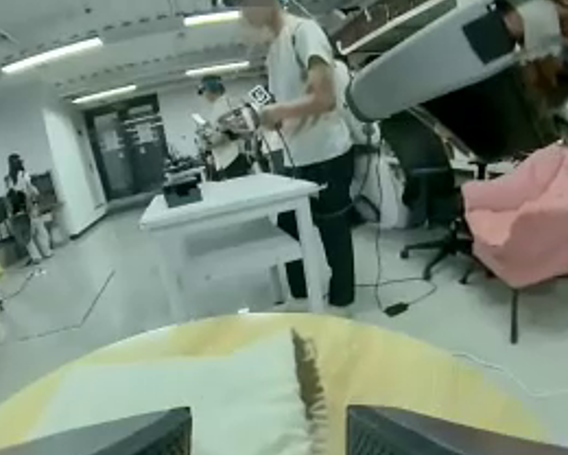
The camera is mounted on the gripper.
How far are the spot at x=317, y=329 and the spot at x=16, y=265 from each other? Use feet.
18.2
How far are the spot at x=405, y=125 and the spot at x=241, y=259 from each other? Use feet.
5.6
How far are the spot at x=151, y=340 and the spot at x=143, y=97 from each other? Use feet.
19.4
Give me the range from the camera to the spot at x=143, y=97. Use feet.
17.5
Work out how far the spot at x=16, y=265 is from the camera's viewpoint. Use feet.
13.6
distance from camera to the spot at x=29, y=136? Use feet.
15.3
